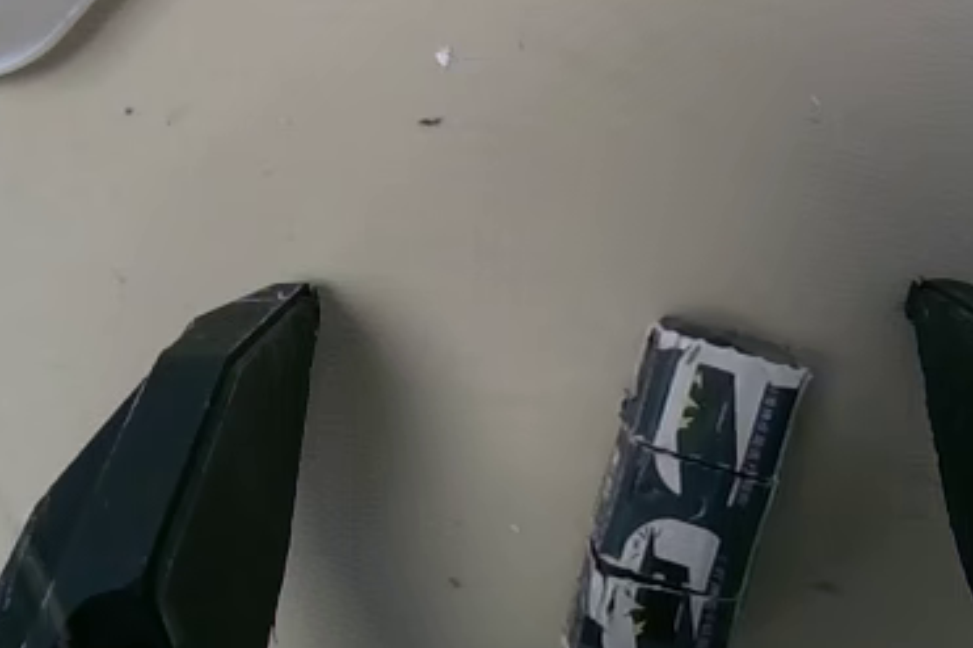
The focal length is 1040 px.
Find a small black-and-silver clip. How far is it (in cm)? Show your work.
Location: (685, 523)
Edges: (597, 505), (750, 550)
Apparent size = √((750 − 597)² + (550 − 505)²) = 159 px
Actual size ≈ 1.7 cm
Distance from the camera = focal length × actual size ÷ apparent size = 1040 × 1.7 ÷ 159 = 11.1 cm
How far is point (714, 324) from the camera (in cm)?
12.0
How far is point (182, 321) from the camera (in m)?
0.12
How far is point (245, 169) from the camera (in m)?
0.12
